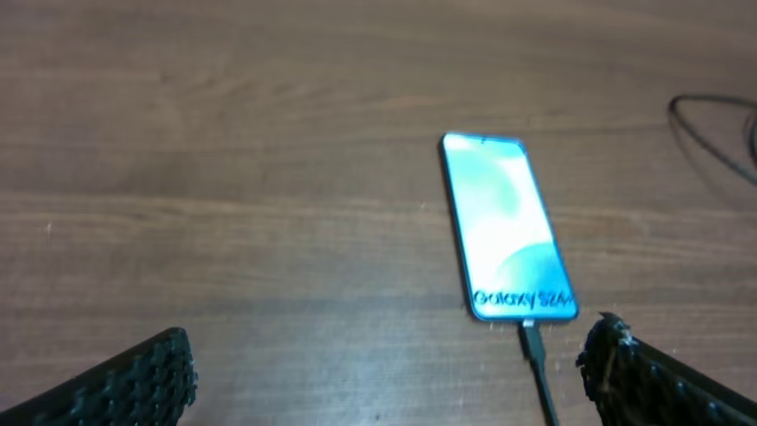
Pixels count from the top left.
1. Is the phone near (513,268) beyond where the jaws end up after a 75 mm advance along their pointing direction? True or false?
true
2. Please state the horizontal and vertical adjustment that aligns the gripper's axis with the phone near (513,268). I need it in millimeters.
Move the gripper 91 mm to the right and 74 mm down.
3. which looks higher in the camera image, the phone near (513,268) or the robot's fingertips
The phone near (513,268) is higher in the camera image.
